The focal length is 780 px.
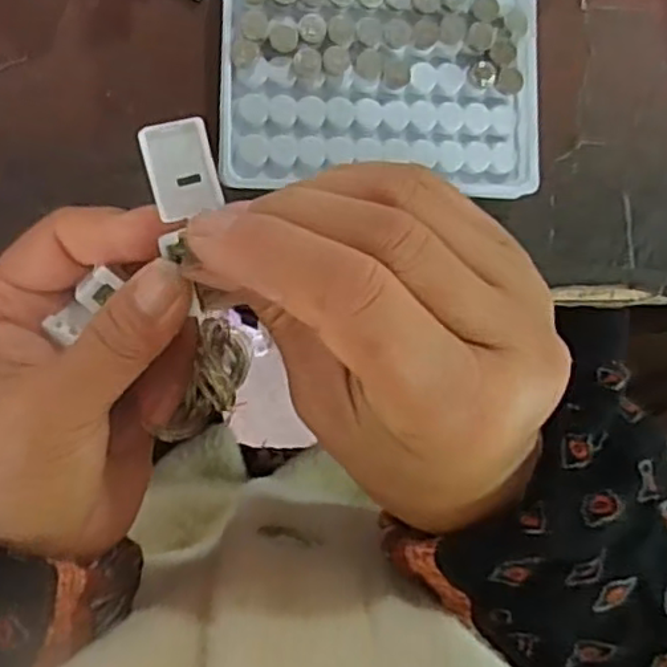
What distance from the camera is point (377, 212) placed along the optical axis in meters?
0.184

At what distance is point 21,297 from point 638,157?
10.68 inches

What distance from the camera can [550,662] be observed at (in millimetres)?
252

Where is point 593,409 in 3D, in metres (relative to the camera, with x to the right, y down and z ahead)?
(0.078, 0.022, 0.250)

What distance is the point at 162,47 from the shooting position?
30.0cm

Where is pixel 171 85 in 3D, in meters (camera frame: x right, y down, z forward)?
(-0.066, -0.101, 0.303)

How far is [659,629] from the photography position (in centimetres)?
25.3

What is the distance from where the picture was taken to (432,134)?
317 mm

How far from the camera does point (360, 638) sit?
0.777 feet

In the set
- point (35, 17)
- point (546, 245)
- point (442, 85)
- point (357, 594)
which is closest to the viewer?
point (357, 594)

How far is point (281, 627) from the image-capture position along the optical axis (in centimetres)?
24.1

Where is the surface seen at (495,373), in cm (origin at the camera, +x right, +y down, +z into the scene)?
(3.6, 0.8, 18.4)

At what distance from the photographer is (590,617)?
9.71 inches

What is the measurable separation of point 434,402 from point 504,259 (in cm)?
4.9

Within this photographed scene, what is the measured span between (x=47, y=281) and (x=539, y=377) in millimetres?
142

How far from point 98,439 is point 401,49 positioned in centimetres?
19.6

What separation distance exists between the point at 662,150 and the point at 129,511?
0.275 m

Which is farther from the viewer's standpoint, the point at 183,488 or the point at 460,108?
the point at 183,488

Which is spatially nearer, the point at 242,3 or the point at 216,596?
the point at 216,596

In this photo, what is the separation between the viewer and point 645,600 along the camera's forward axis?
0.250 m

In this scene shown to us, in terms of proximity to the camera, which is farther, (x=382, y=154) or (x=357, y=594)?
(x=382, y=154)

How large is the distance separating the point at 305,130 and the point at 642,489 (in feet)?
0.560

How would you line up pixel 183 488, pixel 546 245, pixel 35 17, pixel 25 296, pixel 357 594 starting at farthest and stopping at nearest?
pixel 183 488
pixel 546 245
pixel 35 17
pixel 357 594
pixel 25 296
